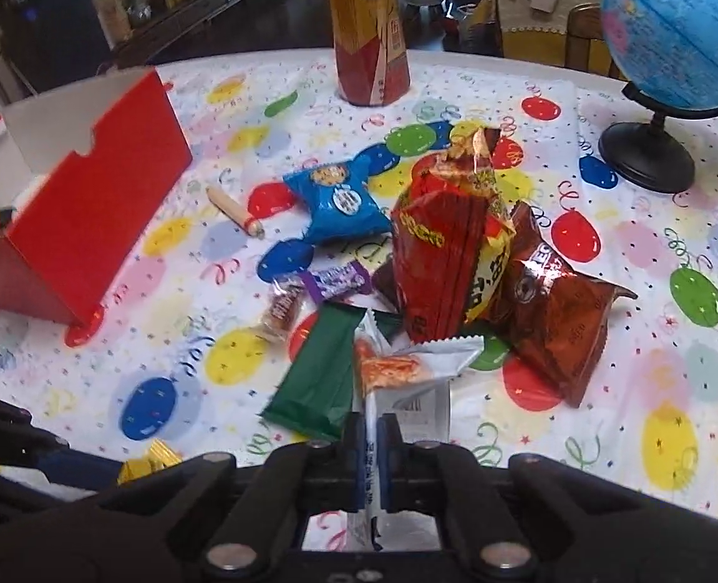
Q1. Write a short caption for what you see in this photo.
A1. Snack packets on a balloon-print tablecloth

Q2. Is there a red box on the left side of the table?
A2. Yes, there is.

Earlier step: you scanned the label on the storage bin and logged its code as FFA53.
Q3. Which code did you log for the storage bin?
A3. FFA53

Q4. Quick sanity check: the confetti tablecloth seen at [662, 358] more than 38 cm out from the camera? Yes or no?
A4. No.

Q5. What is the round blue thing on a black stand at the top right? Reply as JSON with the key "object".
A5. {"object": "globe"}

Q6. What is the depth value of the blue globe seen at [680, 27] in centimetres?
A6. Around 21.0 cm.

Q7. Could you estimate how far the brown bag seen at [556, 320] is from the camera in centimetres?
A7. Around 22.7 cm.

